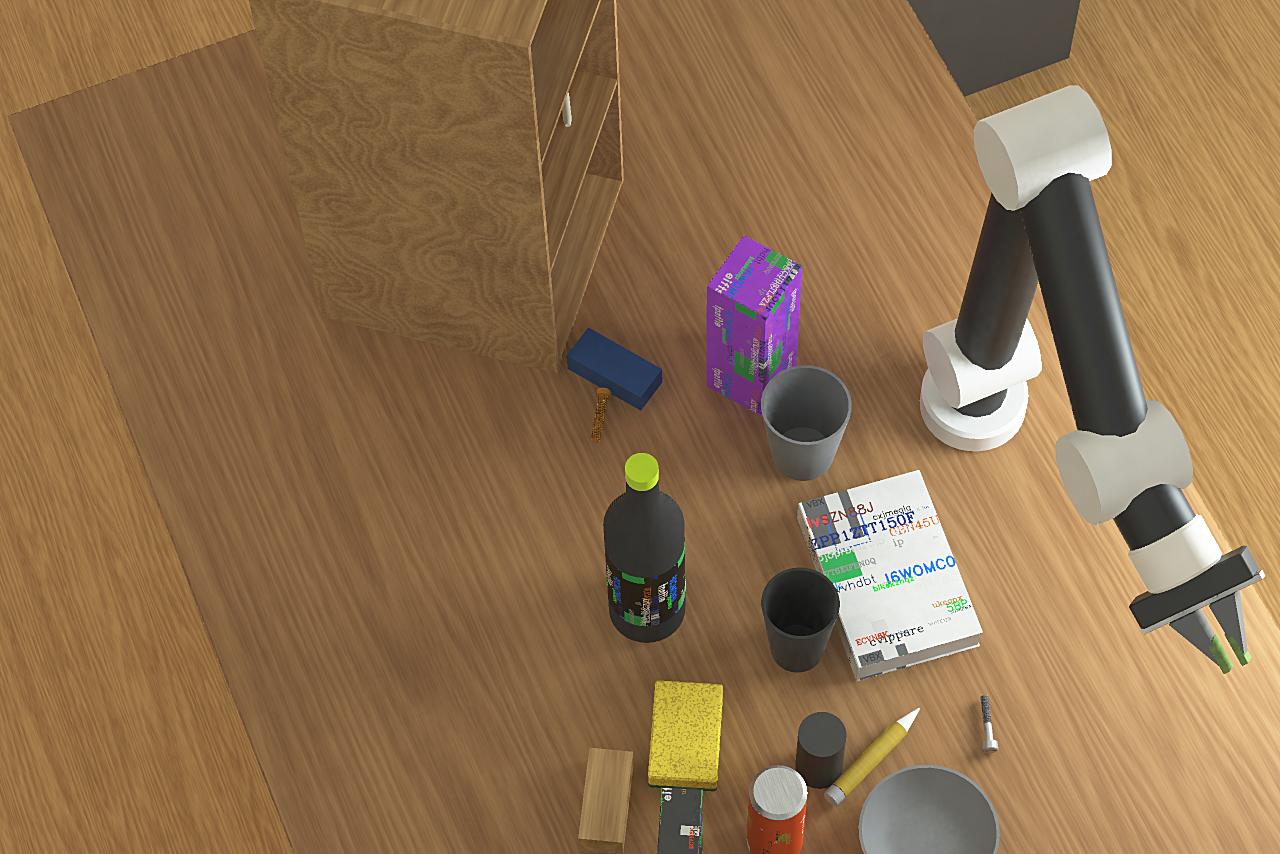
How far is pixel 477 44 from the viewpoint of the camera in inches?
95.20

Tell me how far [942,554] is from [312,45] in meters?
0.797

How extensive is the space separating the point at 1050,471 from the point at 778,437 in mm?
296

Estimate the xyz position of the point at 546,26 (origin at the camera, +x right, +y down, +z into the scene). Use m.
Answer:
(-0.088, -0.379, 2.643)

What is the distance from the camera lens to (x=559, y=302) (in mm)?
2935

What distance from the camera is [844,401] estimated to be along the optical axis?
2.776 metres

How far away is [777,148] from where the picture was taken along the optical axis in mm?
3029

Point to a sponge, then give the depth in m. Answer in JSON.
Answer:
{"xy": [685, 735], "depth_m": 2.679}

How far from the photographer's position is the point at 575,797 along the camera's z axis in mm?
2680

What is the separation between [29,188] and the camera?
151.16 inches

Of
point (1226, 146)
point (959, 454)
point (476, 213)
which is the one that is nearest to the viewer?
point (476, 213)

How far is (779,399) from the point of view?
9.210 feet

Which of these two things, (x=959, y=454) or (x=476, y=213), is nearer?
(x=476, y=213)

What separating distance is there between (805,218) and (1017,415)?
1.095ft

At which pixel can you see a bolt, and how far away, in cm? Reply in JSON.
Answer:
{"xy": [987, 724], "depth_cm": 269.5}

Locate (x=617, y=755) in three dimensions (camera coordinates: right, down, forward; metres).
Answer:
(-0.021, 0.313, 2.664)

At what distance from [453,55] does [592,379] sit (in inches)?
21.08

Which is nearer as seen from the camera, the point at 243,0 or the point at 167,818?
the point at 167,818

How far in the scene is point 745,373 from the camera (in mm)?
2816
